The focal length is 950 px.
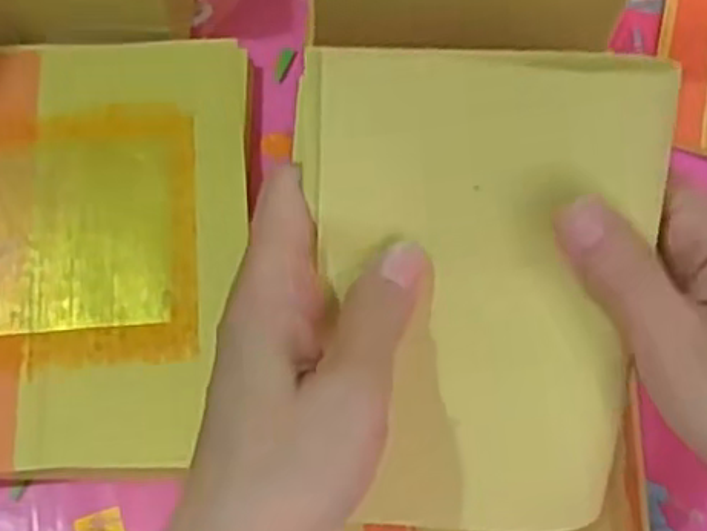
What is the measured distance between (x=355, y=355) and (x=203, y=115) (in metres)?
0.26

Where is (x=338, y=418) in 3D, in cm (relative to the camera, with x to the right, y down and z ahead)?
(-0.4, 4.3, 26.6)

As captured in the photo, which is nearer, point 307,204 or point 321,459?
point 321,459

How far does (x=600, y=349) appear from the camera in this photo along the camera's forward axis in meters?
0.30

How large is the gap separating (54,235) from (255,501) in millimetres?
257

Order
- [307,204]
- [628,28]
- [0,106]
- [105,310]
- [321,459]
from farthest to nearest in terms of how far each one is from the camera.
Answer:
[628,28] > [0,106] > [105,310] > [307,204] > [321,459]

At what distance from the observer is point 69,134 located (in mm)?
494

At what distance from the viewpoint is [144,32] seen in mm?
518

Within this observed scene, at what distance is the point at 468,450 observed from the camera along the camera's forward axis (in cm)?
31.9

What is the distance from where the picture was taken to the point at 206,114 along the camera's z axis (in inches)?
19.80

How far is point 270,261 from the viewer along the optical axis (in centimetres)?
28.4

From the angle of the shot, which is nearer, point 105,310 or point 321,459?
point 321,459

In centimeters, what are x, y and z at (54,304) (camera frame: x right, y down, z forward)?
(-14.4, 1.9, 45.2)

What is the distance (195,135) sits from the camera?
498 mm

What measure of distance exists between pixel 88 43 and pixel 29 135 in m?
0.06

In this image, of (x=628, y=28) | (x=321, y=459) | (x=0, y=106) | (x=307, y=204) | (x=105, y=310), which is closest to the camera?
(x=321, y=459)

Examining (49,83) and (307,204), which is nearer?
(307,204)

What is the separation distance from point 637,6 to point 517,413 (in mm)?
355

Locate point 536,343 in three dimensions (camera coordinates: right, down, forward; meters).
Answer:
(0.056, 0.024, 0.295)

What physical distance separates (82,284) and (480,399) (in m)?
0.23

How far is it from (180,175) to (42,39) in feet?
0.39

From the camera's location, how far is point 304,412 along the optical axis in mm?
263

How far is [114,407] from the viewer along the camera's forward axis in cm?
43.6
